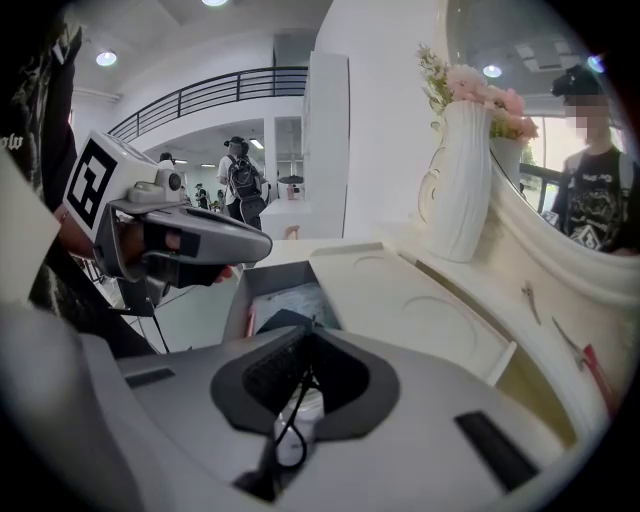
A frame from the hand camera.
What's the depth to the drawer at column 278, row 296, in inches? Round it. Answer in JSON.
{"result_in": 9}
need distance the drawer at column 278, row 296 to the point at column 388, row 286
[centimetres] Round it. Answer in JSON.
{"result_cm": 16}
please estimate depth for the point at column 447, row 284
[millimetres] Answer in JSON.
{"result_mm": 161}
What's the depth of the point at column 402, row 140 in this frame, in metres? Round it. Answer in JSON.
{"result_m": 0.36}
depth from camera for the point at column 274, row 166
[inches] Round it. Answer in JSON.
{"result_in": 103}
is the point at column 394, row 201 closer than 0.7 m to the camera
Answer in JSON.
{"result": true}
